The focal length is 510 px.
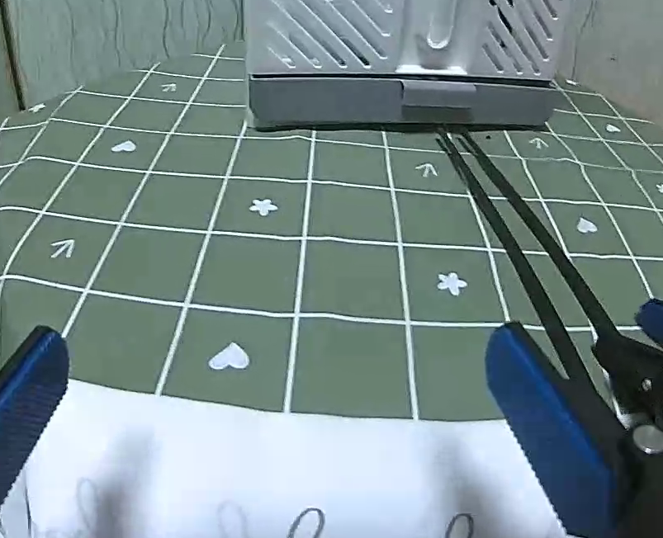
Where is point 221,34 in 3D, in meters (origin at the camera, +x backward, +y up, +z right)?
(-0.725, 0.368, -0.170)

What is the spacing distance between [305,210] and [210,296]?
0.252 ft

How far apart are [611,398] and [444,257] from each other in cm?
11.0

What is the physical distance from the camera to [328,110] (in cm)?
32.8

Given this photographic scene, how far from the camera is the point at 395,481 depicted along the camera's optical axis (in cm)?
16.8

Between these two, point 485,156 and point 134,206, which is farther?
point 485,156

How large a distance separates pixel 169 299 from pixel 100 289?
34 mm

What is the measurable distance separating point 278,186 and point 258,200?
0.017 meters

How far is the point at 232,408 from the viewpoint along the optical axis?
7.22 inches

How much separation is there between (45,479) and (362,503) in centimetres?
11.1

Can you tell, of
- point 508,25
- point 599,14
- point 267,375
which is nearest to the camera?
point 267,375

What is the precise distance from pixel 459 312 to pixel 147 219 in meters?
0.165

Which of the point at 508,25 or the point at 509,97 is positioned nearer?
the point at 508,25

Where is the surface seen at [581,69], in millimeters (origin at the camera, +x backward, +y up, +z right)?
(-733, 315, 431)

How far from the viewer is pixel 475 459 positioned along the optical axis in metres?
0.176

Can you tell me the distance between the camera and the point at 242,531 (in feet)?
0.482

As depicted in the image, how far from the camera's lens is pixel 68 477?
153 mm

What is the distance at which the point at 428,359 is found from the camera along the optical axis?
209 mm

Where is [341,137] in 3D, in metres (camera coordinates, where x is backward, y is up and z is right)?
(-0.333, 0.088, 0.007)

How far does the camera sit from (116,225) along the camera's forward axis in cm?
25.0

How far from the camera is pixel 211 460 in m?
0.166

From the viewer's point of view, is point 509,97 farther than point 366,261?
Yes

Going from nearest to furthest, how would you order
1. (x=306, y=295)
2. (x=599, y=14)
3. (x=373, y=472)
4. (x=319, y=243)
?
(x=373, y=472) < (x=306, y=295) < (x=319, y=243) < (x=599, y=14)
